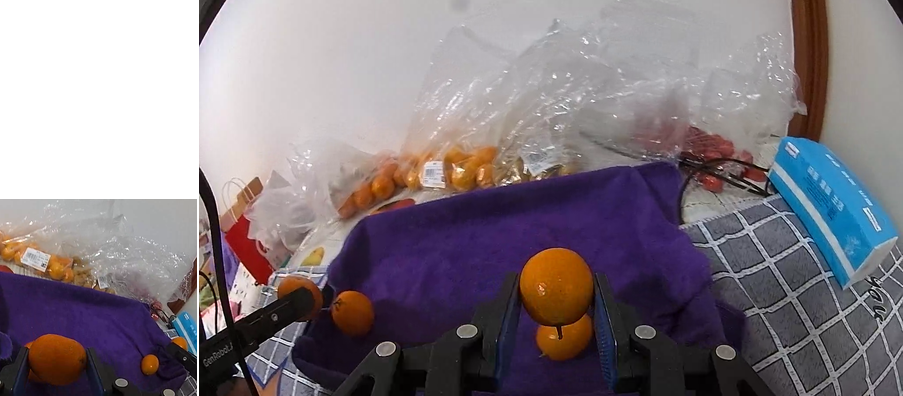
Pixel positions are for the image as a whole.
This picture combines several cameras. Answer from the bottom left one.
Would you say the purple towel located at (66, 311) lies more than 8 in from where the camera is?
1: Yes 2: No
1
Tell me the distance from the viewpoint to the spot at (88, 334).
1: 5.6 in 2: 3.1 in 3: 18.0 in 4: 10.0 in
4
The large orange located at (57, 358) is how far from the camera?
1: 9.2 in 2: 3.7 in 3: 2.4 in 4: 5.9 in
2
